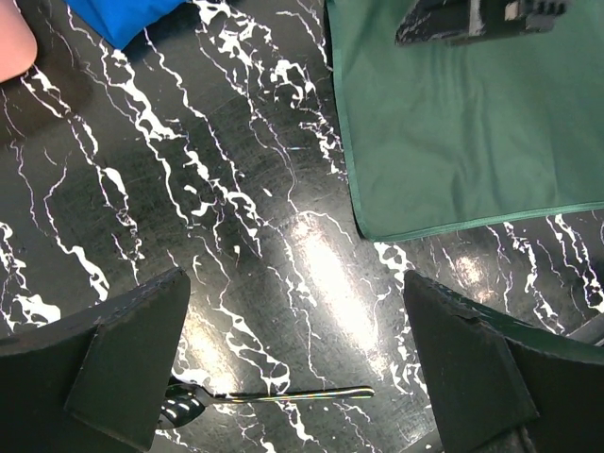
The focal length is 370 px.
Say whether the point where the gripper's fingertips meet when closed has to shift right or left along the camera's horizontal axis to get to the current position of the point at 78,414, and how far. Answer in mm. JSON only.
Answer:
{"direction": "left", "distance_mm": 43}

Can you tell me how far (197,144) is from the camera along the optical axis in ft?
1.09

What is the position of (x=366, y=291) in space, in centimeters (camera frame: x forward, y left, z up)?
(35.9, -6.2, -6.0)

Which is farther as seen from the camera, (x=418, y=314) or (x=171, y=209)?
(x=171, y=209)

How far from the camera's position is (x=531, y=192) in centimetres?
38.9

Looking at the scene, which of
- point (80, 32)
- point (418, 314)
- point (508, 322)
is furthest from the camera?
point (80, 32)

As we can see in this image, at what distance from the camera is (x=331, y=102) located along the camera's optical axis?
35.2cm

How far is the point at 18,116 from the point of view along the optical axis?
307 mm

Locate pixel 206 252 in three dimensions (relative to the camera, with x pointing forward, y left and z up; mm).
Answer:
(333, 88, -20)

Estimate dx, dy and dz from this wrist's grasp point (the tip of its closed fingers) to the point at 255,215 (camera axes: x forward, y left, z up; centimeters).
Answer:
(19.1, 4.2, 3.3)

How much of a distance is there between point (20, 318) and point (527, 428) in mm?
371

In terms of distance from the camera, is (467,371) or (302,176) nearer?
(467,371)

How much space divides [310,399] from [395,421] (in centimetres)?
9.1

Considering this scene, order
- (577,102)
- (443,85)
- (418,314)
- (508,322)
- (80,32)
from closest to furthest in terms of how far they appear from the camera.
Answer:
1. (508,322)
2. (418,314)
3. (80,32)
4. (443,85)
5. (577,102)

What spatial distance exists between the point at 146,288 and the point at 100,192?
24.6 centimetres

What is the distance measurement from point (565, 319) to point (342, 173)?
295 millimetres

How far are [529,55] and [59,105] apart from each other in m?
0.46

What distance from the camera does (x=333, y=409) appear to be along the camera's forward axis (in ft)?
1.16

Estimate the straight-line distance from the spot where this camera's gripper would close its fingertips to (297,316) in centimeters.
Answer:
20.8

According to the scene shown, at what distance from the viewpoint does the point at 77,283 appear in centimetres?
31.6

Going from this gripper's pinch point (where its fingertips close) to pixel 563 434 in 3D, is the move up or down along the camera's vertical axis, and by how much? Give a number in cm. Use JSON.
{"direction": "down", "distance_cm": 1.7}

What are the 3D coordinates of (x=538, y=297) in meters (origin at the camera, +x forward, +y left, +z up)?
(0.391, -0.252, -0.073)

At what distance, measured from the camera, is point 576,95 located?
39.8 cm

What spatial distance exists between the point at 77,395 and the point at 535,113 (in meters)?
0.46

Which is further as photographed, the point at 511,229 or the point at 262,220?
the point at 511,229

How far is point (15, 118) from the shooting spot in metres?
0.31

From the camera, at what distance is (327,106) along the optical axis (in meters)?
0.35
